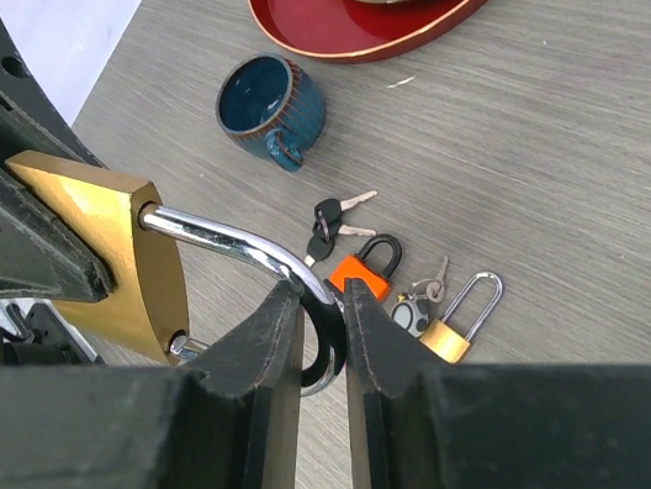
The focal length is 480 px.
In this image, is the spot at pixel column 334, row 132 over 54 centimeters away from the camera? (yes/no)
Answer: no
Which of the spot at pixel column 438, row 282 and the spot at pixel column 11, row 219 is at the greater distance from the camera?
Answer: the spot at pixel column 438, row 282
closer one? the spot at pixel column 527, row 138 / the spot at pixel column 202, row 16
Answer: the spot at pixel column 527, row 138
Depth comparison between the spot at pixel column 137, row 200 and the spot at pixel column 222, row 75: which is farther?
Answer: the spot at pixel column 222, row 75
